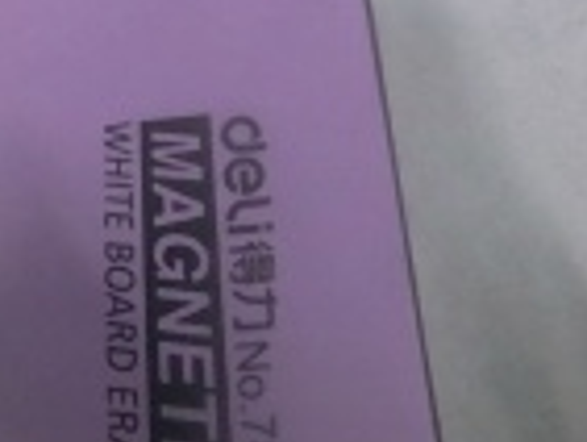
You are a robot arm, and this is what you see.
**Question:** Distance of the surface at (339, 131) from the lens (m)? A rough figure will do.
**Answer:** Looks like 0.11 m.

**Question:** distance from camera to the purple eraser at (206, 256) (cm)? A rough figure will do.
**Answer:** Roughly 10 cm from the viewpoint.

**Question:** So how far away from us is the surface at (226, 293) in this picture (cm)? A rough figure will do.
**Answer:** 10 cm or so.

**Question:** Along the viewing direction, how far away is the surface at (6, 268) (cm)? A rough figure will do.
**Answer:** Roughly 10 cm.

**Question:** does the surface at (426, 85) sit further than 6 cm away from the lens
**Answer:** yes

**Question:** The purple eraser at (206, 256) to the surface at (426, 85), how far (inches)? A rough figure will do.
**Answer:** Around 2 in, point to point.

